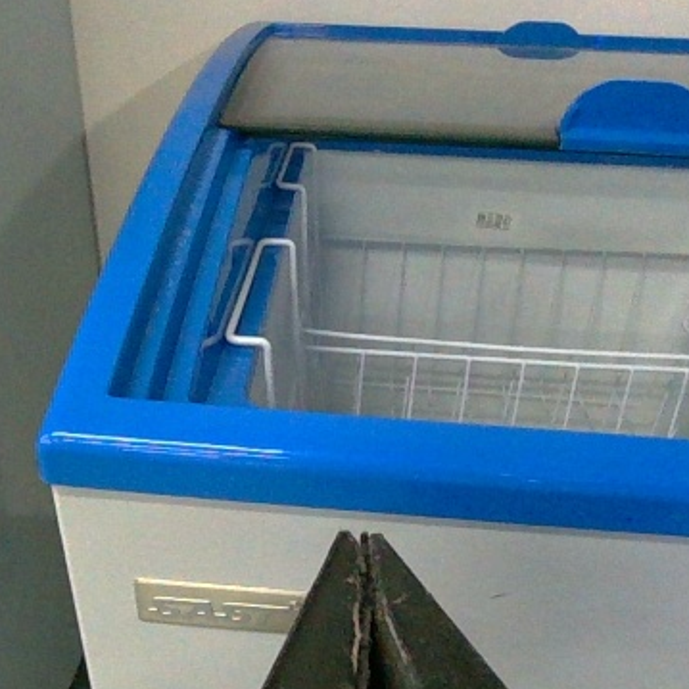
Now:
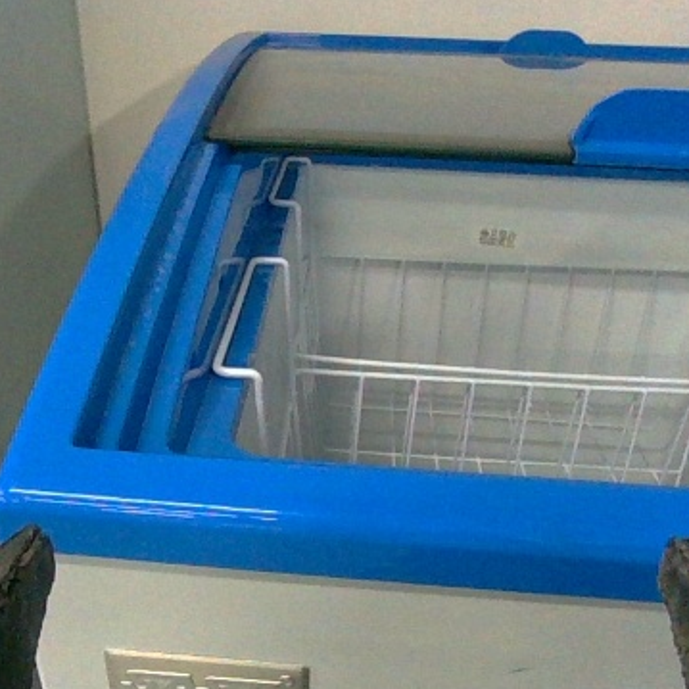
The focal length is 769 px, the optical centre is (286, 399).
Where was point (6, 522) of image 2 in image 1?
[52, 463]
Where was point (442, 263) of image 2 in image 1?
[440, 245]
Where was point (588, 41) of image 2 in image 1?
[582, 32]
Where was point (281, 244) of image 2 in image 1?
[287, 225]
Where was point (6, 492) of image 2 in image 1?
[51, 435]
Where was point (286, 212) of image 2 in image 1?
[293, 195]
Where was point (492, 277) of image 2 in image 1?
[488, 258]
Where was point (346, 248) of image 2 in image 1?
[348, 231]
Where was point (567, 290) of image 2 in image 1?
[559, 271]
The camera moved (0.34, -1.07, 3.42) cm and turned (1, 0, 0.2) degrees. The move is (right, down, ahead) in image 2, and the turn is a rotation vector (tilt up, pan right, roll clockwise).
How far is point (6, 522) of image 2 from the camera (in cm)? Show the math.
Same point in image 1: (52, 463)
Lens distortion: small
Corrected for the turn = (52, 463) rotated by (-1, 0, -0.2) degrees = (52, 477)
Disparity in x = 52 - 6 = 46 px
Pixels from centre = 52 - 286 = -234 px
Depth = (focal length * move right - pixels from centre * move ahead) / disparity = (769 * 0.34 - (-234) * 3.42) / 46 = (261.46 - (-800.28)) / 46 = 1061.74 / 46 = 23.1 cm
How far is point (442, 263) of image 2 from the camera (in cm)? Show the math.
Same point in image 1: (440, 245)
Lens distortion: small
Corrected for the turn = (440, 245) rotated by (-1, 0, -0.2) degrees = (439, 258)
Disparity in y = 258 - 263 = -5 px, too small to triangulate
Depth ≈ 74.0 cm
